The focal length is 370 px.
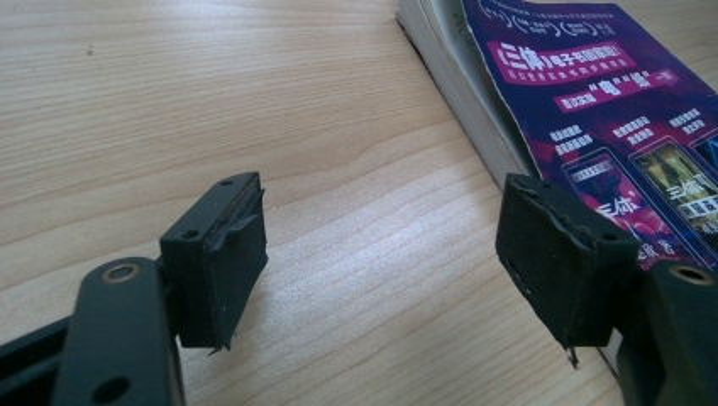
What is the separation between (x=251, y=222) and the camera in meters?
0.088

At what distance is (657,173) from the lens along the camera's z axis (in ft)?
0.556

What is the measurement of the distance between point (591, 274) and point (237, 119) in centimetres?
13.1

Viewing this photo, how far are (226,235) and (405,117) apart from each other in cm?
11.4

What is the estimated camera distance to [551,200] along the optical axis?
8.5cm

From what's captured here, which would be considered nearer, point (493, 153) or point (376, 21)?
point (493, 153)

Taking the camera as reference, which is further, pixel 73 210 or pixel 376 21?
pixel 376 21

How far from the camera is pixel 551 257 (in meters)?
0.080

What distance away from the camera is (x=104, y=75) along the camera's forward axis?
146 mm

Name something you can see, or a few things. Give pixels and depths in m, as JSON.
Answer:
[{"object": "magazine", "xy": [595, 110], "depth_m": 0.186}]

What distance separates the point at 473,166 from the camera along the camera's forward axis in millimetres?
161

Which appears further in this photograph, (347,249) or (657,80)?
(657,80)

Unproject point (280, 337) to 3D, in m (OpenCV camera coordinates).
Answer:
(-0.023, 0.040, 0.109)

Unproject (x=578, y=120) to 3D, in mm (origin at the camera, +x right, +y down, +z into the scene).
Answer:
(106, -40, 177)

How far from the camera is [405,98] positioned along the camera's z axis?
0.176m

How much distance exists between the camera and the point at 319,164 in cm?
14.5

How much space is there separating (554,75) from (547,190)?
0.439 feet

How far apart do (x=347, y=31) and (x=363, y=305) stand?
0.146 metres
